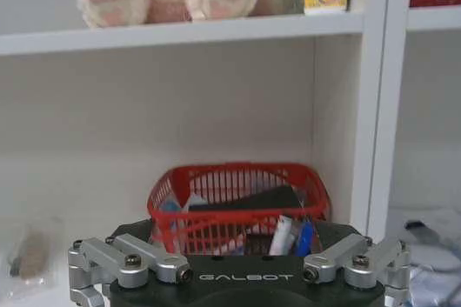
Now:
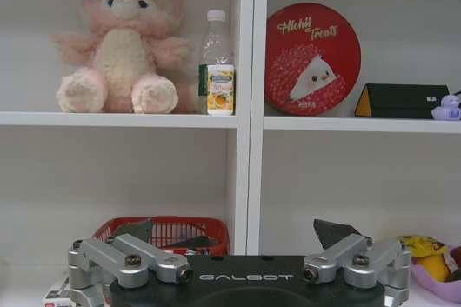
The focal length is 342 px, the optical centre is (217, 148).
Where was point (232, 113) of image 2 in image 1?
[346, 10]
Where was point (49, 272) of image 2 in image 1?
[105, 230]
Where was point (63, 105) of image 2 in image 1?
[90, 19]
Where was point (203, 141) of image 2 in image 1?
[281, 62]
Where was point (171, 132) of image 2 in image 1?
[238, 53]
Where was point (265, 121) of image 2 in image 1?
[411, 17]
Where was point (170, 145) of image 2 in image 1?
[237, 71]
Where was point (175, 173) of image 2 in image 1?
[245, 108]
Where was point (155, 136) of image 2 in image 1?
[217, 61]
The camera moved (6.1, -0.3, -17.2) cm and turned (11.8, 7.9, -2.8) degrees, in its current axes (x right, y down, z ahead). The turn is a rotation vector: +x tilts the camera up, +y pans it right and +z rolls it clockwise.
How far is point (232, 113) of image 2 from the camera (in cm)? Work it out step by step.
In image 1: (346, 10)
Lens distortion: small
With the camera's turn undone = (346, 10) rotated by (-11.8, -7.9, 2.8) degrees = (293, 95)
Shift in x = 293 - 232 = 61 px
Pixels from centre = 293 - 217 = 76 px
Depth = (focal length * move right - pixels from centre * move ahead) / shift = (342 * 6.1 - 76 * (-17.2)) / 61 = (2086.2 - (-1307.2)) / 61 = 3393.4 / 61 = 55.6 cm
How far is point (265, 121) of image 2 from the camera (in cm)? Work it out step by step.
In image 1: (411, 17)
Lens distortion: small
With the camera's turn undone = (411, 17) rotated by (-11.8, -7.9, 2.8) degrees = (349, 106)
Shift in x = 349 - 265 = 84 px
Pixels from centre = 349 - 217 = 132 px
Depth = (focal length * move right - pixels from centre * move ahead) / shift = (342 * 6.1 - 132 * (-17.2)) / 84 = (2086.2 - (-2270.4)) / 84 = 4356.6 / 84 = 51.9 cm
